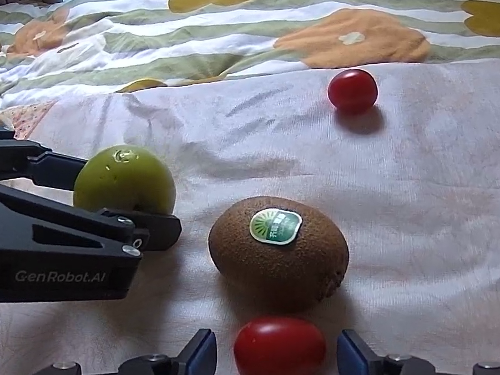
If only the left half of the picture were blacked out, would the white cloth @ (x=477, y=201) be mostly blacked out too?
no
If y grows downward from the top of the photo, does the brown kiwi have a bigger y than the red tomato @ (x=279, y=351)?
no
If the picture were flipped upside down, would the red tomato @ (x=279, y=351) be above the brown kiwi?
yes
